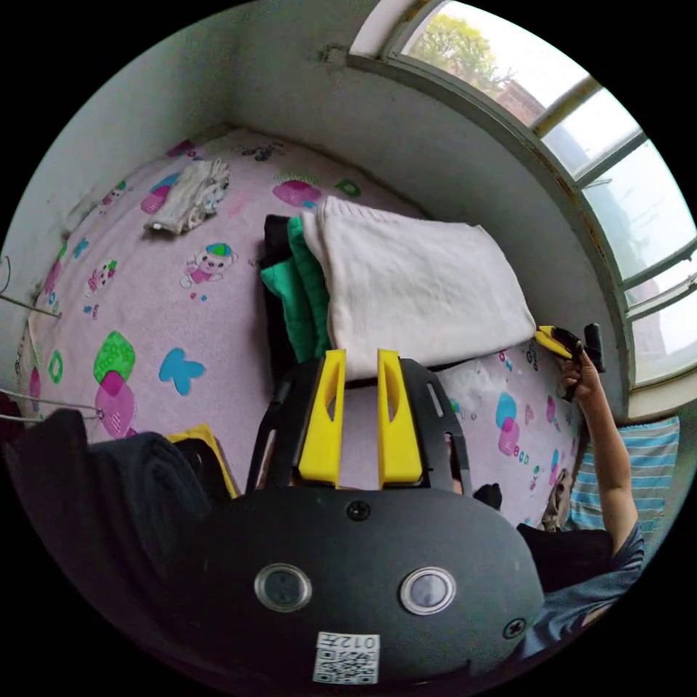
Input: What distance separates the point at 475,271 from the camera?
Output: 29.0 cm.
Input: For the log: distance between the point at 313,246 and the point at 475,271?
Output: 26.3 cm.
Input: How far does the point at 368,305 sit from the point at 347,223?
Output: 12.2 cm.
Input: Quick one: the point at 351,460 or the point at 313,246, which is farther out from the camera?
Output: The point at 351,460.
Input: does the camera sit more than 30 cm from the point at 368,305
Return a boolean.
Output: False
